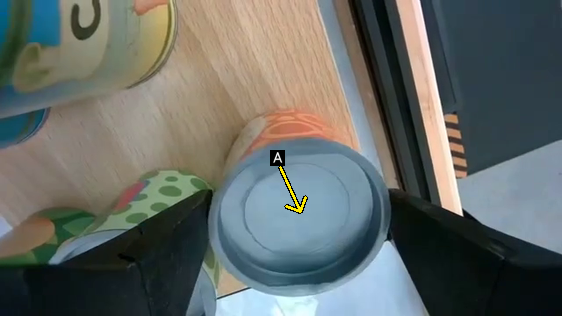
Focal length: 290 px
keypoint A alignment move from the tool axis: Left by 0.002 m, down by 0.002 m.
